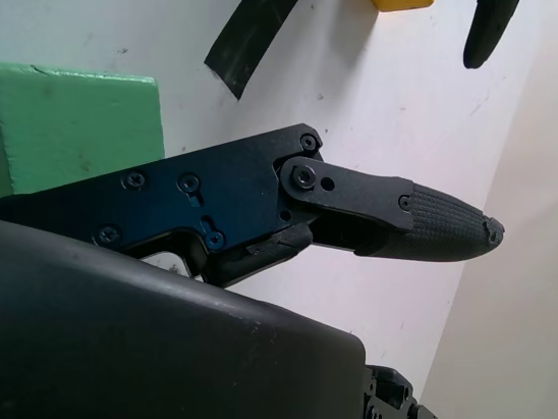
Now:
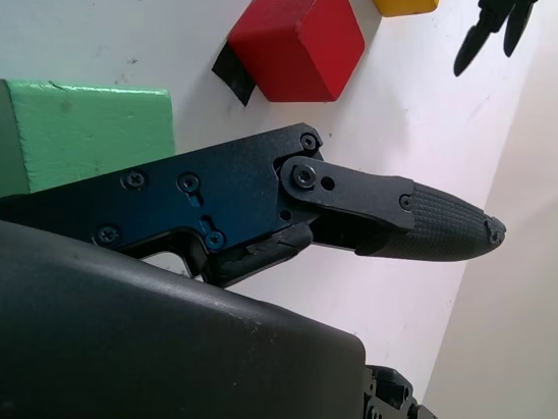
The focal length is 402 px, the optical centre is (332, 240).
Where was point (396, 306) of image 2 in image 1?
[393, 305]
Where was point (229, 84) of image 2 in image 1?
[222, 76]
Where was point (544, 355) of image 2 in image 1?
[542, 356]
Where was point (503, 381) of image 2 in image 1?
[501, 382]
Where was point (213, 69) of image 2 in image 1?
[205, 62]
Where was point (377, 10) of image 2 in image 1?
[372, 4]
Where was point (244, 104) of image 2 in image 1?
[238, 98]
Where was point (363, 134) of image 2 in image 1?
[359, 130]
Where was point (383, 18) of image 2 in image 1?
[380, 13]
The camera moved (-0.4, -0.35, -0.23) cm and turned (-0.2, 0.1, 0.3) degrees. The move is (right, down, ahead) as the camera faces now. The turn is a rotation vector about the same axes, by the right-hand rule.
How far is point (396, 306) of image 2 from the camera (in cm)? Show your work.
Same point in image 1: (393, 305)
Lens distortion: small
Without the rotation = (393, 305) rotated by (0.2, -0.1, -0.3) degrees = (393, 303)
Parallax in x = 393 − 396 = -3 px, too small to triangulate
Depth ≈ 47.3 cm
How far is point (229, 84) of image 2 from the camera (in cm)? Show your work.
Same point in image 1: (222, 76)
Lens distortion: small
Without the rotation = (222, 76) rotated by (0.2, -0.1, -0.3) degrees = (220, 75)
Parallax in x = 220 − 229 = -9 px, too small to triangulate
Depth ≈ 21.7 cm
